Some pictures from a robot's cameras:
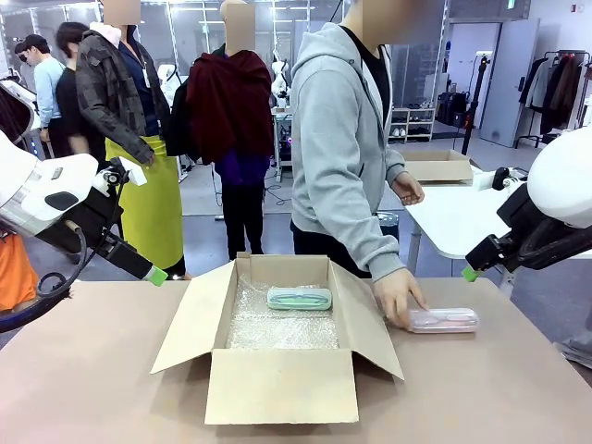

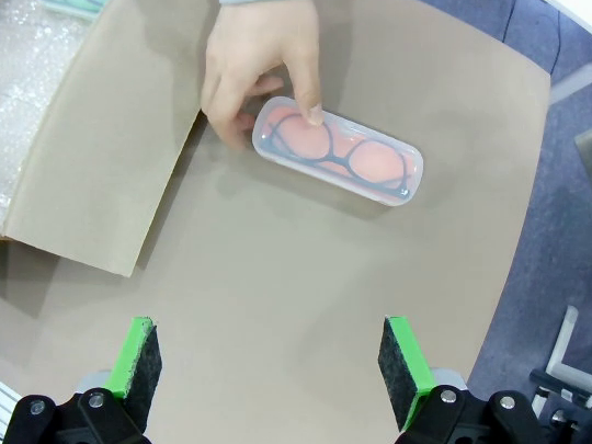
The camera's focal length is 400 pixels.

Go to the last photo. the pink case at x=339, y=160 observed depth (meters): 0.361
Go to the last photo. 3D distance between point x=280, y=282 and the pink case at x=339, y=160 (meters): 0.127
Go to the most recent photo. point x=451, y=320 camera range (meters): 0.378
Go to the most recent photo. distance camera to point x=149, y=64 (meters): 0.319
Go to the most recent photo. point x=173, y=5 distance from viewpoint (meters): 0.319
